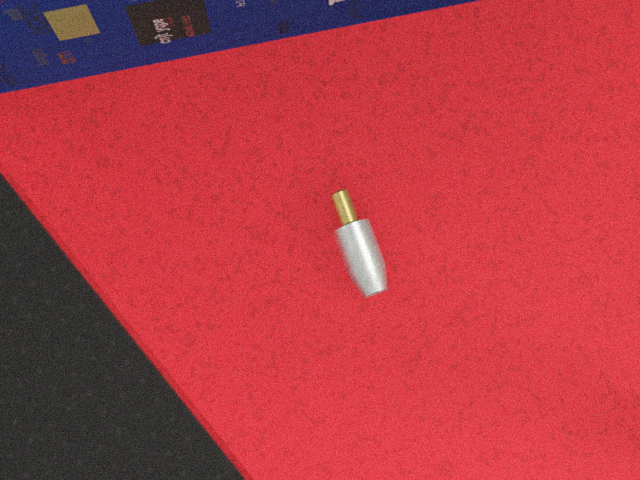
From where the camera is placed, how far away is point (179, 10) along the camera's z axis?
39.8 centimetres

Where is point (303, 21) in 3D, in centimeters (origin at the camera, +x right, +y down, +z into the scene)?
(-0.5, -6.4, 43.0)

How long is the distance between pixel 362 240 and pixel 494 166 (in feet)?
0.156

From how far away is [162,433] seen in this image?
43.04 inches

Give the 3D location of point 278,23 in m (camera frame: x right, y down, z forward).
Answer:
(-0.012, -0.063, 0.427)

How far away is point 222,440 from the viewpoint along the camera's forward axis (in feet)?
1.393

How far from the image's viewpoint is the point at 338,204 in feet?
1.402

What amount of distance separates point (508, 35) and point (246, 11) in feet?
0.276

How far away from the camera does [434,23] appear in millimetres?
444

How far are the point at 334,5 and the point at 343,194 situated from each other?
54 millimetres

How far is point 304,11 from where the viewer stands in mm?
421

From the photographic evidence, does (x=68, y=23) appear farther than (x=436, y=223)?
No

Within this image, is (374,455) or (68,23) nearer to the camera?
(68,23)

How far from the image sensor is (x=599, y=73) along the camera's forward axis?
44.2 cm

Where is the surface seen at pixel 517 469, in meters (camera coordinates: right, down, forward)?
(0.057, 0.066, 0.423)

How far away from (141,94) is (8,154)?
1.70 inches

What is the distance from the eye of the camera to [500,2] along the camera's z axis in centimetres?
44.5

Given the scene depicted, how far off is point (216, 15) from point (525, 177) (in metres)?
0.104

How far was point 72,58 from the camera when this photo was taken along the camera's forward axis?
42.1 cm

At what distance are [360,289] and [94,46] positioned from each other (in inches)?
4.02

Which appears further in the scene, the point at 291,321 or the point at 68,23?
the point at 291,321
